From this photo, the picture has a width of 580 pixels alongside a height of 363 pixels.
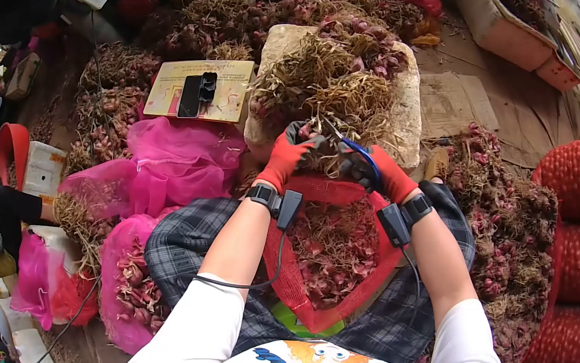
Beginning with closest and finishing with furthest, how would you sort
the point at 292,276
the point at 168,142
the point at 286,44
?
1. the point at 292,276
2. the point at 286,44
3. the point at 168,142

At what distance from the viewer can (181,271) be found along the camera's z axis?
0.388 meters

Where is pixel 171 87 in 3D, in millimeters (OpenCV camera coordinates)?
(-423, -340, 748)

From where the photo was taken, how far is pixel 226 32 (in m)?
0.815

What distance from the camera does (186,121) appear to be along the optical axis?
0.725m

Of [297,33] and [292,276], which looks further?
[297,33]

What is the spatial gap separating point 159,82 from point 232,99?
336mm

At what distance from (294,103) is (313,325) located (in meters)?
0.497

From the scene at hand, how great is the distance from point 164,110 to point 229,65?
0.276 metres

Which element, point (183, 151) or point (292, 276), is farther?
point (183, 151)

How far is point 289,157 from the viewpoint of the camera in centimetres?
43.4

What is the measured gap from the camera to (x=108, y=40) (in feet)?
2.677

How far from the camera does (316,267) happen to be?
531mm

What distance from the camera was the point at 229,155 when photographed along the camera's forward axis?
2.430ft

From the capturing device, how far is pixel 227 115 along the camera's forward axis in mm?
707

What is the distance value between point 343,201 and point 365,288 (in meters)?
0.207

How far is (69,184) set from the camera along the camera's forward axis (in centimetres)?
66.4

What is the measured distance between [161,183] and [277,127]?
1.200 feet

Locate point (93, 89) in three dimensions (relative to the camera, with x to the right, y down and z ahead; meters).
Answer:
(-0.874, -0.422, 0.756)

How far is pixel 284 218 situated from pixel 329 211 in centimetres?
16.2

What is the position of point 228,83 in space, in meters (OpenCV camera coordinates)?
(-0.199, -0.326, 0.735)

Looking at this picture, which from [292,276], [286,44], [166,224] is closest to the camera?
[166,224]

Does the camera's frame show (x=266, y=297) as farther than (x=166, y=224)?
Yes
